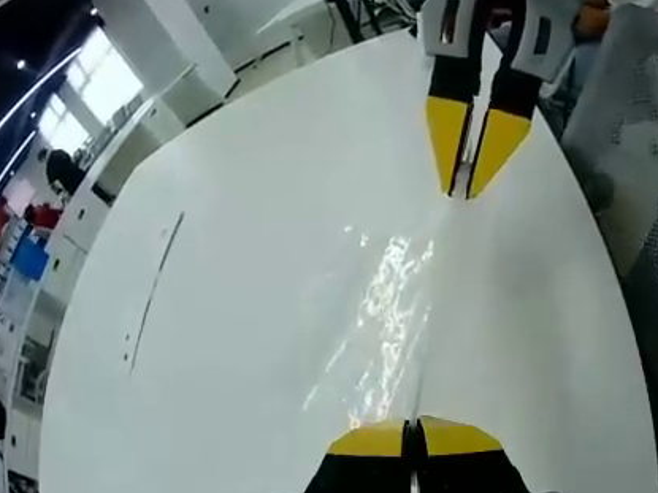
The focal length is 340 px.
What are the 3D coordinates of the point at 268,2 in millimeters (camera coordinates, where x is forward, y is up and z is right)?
(3512, 3139, -999)

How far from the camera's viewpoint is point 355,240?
330mm

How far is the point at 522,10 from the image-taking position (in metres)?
0.117

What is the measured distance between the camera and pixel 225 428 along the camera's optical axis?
28.5 cm

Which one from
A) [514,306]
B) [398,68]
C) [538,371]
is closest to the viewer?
[538,371]

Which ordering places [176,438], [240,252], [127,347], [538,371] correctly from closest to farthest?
[538,371], [176,438], [240,252], [127,347]

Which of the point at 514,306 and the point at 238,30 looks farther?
the point at 238,30

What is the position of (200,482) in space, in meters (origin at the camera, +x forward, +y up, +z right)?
(0.264, -0.231, -0.148)

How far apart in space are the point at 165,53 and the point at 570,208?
437.6 centimetres

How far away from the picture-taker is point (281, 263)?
1.206 feet

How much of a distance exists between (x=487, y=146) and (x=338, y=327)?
0.192 m

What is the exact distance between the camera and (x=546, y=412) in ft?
0.530

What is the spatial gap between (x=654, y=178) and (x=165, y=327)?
0.567 meters

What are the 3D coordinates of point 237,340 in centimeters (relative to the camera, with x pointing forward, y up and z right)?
(33.9, -9.6, -10.1)

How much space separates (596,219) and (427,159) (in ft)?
0.620

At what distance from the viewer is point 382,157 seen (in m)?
0.387

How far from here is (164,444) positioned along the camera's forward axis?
1.037ft

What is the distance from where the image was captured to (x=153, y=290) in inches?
19.91

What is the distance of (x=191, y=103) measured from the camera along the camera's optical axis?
3.624 m

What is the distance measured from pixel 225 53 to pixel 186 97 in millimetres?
1176

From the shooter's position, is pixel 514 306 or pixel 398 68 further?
pixel 398 68

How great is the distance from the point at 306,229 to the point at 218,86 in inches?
159.35

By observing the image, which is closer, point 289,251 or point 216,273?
point 289,251
